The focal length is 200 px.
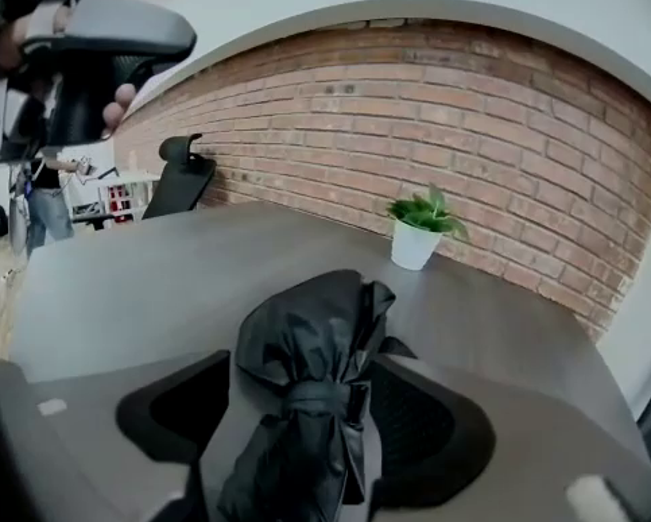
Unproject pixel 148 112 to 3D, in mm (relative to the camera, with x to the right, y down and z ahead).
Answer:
(-1588, -1387, 1188)

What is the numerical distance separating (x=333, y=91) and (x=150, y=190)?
155.4cm

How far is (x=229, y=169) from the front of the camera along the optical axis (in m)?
0.866

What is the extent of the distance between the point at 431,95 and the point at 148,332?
77.0 cm

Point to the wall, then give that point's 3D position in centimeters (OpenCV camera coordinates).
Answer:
(471, 140), at (38.8, -30.4, 43.3)

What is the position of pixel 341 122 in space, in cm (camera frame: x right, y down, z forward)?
(6.2, -44.1, 57.4)

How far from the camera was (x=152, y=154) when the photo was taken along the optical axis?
4.255 ft

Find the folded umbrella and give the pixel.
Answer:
[301,412]

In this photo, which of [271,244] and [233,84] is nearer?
[271,244]

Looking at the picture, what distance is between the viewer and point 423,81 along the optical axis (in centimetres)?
42.7

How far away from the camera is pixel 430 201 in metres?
0.393

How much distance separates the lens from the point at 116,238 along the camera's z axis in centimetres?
32.5

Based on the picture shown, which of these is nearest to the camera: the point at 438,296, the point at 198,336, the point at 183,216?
the point at 198,336

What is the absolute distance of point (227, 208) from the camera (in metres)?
0.631

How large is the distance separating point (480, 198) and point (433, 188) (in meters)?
0.208

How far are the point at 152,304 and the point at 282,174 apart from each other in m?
0.664

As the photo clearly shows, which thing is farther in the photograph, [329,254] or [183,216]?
[183,216]

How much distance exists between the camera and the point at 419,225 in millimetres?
397

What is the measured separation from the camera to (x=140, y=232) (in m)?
0.369
